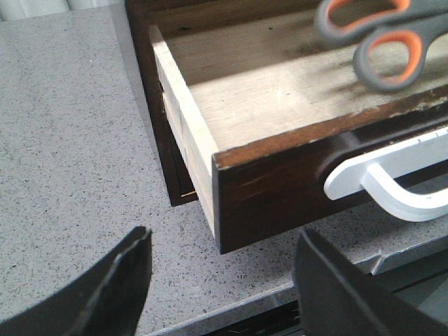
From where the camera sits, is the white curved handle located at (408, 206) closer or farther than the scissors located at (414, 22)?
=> Closer
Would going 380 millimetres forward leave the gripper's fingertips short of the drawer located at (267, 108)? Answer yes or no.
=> No
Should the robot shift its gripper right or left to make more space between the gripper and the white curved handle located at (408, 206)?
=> Left
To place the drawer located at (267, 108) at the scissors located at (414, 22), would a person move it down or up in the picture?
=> Up
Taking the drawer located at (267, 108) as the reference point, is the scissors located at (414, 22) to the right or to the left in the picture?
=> Right
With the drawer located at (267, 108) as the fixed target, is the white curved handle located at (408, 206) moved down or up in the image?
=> Up
